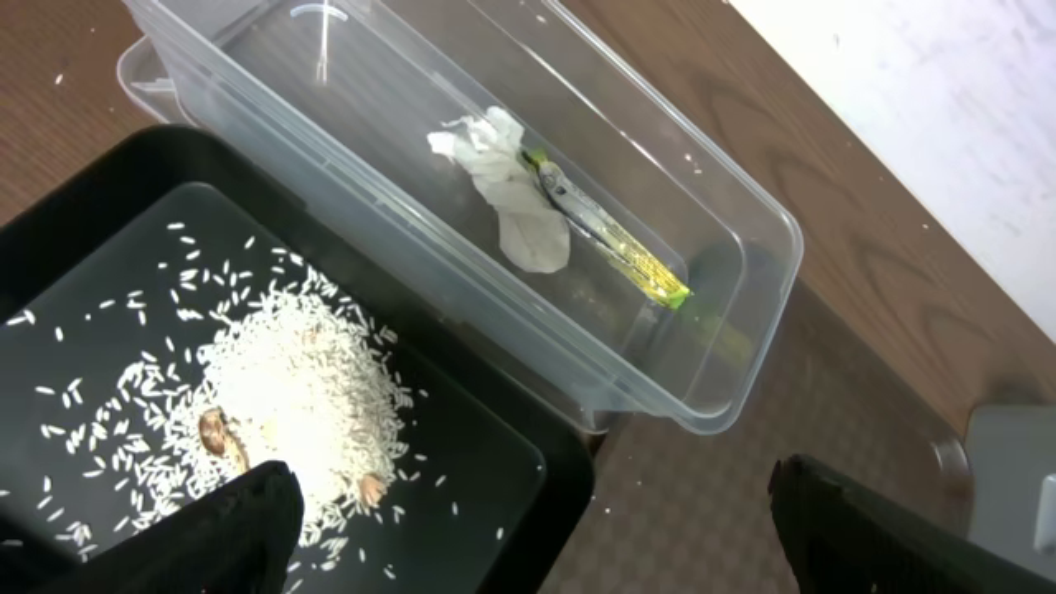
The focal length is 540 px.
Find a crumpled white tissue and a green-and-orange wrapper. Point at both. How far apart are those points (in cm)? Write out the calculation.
Crumpled white tissue: pixel (513, 188), depth ≈ 29.7 cm
Green-and-orange wrapper: pixel (611, 248), depth ≈ 31.4 cm
Gap across the image ≈ 6.5 cm
Depth gap = 31.4 - 29.7 = 1.7 cm
Distance = √(gap across the image² + depth gap²) = √(6.5² + 1.7²) = 6.7 cm
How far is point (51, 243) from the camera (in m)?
0.23
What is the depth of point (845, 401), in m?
0.41
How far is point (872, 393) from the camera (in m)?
0.42
